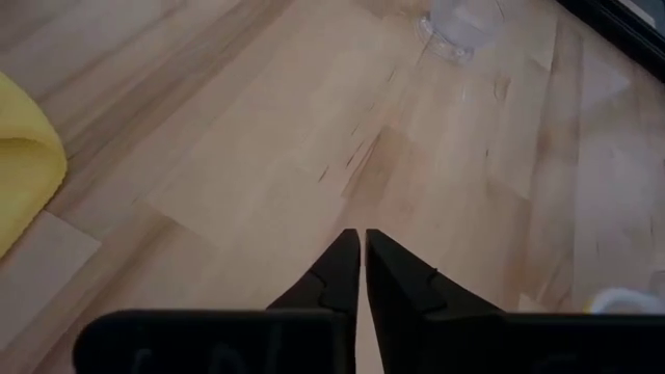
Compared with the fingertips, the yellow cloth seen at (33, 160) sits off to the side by 14.3 centimetres left.
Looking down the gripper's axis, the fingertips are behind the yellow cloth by 4.5 centimetres.
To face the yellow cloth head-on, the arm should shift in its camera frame up.
